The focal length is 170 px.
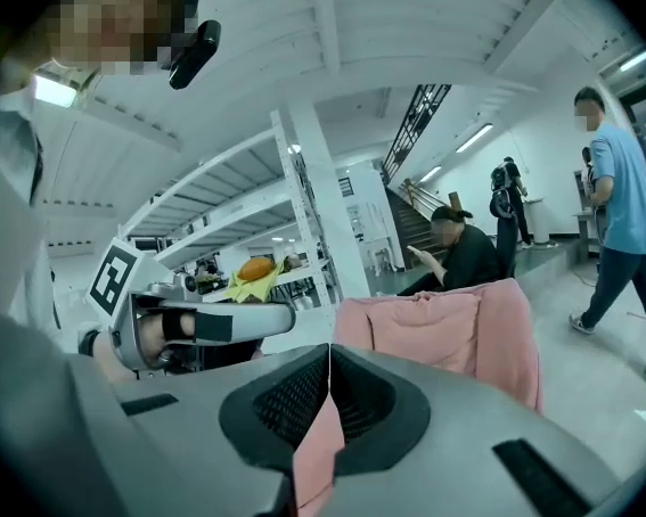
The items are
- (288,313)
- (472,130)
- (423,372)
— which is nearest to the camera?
(423,372)

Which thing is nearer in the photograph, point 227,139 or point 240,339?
point 240,339

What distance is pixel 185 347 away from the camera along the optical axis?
0.383 feet

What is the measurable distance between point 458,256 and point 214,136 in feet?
8.61

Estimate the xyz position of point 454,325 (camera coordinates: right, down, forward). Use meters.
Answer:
(0.393, 0.200, 0.417)

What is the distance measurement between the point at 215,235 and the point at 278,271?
1.889 feet

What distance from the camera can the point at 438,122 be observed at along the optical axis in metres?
2.51

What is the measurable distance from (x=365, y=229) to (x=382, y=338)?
312.2 centimetres

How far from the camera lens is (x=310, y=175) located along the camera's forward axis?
131.9 cm

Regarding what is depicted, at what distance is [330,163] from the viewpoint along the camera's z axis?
1290 millimetres

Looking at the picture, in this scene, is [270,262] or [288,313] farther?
[270,262]

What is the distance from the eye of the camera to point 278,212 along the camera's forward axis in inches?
44.08

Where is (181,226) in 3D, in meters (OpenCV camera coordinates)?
(-1.672, -0.390, 1.720)

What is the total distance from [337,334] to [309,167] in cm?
125.4

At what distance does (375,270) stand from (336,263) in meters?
2.40

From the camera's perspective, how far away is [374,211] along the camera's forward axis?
11.006ft

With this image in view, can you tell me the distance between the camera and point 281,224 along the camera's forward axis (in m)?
1.54

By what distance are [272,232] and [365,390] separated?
159.0cm

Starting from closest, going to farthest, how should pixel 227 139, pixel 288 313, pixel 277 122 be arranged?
pixel 288 313, pixel 277 122, pixel 227 139

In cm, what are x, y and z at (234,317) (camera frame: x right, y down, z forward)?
(-6.7, 4.4, 11.8)

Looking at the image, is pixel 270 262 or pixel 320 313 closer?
pixel 270 262

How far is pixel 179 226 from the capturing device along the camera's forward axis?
5.632 ft

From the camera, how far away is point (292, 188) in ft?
2.89
